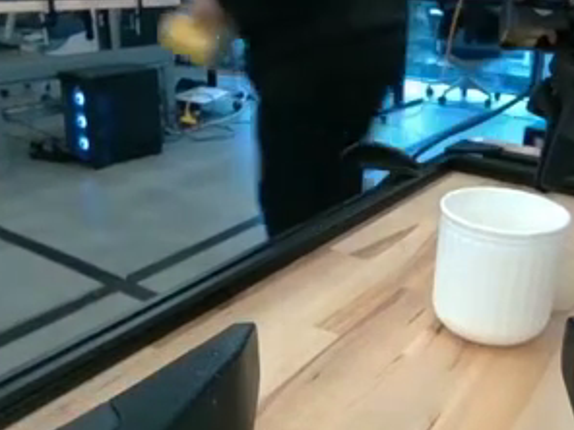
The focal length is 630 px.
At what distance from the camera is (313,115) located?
2.570ft

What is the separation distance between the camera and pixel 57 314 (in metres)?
2.00

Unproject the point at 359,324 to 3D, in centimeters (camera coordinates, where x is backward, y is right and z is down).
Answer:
(-45.2, 5.4, 8.0)

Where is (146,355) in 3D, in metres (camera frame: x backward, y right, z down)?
(-0.417, -0.090, 0.092)

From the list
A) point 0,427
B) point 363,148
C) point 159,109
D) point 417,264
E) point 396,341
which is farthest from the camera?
point 159,109

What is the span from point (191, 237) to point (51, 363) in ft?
7.43

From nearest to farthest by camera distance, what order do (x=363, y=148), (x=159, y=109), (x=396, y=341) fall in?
(x=396, y=341) → (x=363, y=148) → (x=159, y=109)

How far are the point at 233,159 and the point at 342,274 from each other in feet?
10.32

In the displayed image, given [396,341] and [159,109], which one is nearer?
[396,341]

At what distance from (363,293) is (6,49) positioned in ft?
11.60

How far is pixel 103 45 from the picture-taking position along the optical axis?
12.702 ft

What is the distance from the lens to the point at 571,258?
56.0 cm

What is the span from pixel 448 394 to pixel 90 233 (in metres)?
2.44

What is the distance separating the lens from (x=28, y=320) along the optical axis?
6.483 feet

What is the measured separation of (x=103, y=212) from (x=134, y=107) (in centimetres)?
89.2

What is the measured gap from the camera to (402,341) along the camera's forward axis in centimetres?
43.2

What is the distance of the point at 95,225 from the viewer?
2.71m

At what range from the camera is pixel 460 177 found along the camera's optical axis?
78.3 centimetres

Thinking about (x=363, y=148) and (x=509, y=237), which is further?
(x=363, y=148)

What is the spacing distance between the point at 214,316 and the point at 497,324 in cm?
20.2

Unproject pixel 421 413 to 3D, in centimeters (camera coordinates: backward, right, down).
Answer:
(-35.9, 8.0, 11.7)

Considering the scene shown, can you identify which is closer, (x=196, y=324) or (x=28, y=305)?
(x=196, y=324)

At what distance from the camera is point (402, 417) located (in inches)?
14.01
